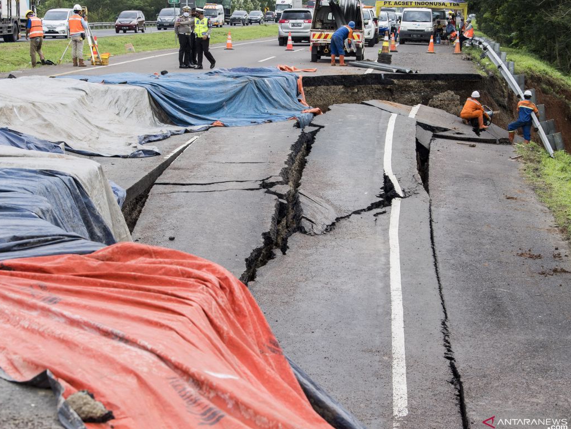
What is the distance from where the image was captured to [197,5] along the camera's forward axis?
66.7 metres

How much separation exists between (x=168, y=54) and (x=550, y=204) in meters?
21.3

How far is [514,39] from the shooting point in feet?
141

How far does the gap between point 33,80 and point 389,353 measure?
11.0 meters

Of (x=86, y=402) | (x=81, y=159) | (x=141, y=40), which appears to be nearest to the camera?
(x=86, y=402)

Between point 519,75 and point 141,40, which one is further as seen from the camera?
point 141,40

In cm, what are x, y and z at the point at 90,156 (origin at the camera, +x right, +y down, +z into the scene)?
(-343, -101, 1236)

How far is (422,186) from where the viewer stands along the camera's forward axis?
13.4 m

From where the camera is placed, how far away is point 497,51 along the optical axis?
2528cm

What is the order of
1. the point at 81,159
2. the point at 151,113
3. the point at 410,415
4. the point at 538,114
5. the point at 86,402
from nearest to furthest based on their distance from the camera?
the point at 86,402 → the point at 410,415 → the point at 81,159 → the point at 151,113 → the point at 538,114

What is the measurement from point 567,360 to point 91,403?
534 centimetres

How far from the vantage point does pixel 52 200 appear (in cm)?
723

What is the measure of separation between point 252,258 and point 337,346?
7.49 feet

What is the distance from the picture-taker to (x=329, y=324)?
7982mm

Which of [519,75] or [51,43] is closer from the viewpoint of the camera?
[519,75]

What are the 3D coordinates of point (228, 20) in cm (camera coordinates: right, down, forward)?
(-597, -2039, 7417)

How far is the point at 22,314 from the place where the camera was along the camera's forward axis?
414 centimetres

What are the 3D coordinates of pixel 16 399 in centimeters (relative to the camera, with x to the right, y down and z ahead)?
(-133, 91, 347)

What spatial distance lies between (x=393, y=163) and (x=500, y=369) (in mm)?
7924

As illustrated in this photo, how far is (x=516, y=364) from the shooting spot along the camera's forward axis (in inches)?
277

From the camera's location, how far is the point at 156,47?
35.7 m

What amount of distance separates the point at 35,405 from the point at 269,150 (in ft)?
35.1
